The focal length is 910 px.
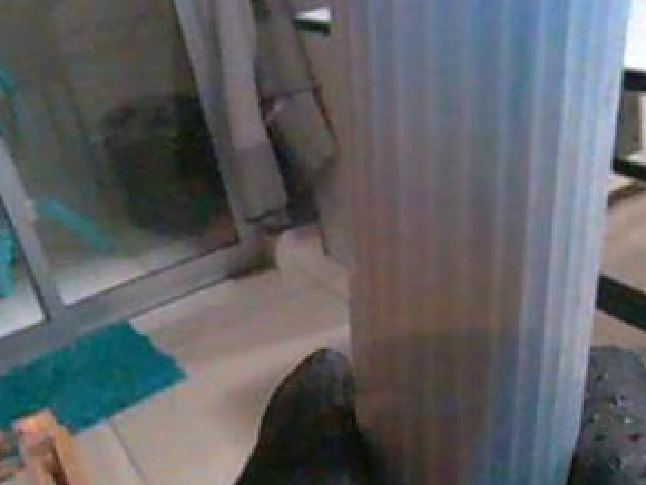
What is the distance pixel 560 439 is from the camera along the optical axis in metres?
0.072

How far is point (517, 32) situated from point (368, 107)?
12mm

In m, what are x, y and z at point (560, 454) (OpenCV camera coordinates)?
(0.019, 0.017, 0.072)

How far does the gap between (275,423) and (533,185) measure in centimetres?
4.0

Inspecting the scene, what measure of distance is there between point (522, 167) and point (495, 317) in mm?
11

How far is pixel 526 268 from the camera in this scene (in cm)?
6.4

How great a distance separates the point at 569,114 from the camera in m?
0.062

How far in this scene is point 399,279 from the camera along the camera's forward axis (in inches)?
2.69

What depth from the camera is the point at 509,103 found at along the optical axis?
6.0 centimetres

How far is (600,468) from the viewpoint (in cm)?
7.4

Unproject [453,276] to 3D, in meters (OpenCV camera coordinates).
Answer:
(0.009, 0.003, 0.066)

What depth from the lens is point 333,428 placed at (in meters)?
0.081

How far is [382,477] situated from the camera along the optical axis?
0.080 metres

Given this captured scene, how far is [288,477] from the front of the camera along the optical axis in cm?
7.5

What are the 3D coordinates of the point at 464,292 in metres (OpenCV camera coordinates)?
(0.010, 0.004, 0.066)
